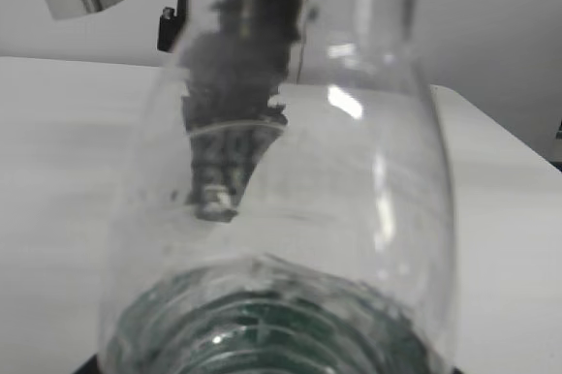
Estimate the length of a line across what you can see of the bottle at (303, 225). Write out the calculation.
Actual size ≈ 22.4 cm
Edges: (112, 225), (452, 225)
Apparent size = 452 - 112 = 340 px
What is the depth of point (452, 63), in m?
0.62
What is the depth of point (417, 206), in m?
0.34
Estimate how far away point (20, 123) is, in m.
0.43
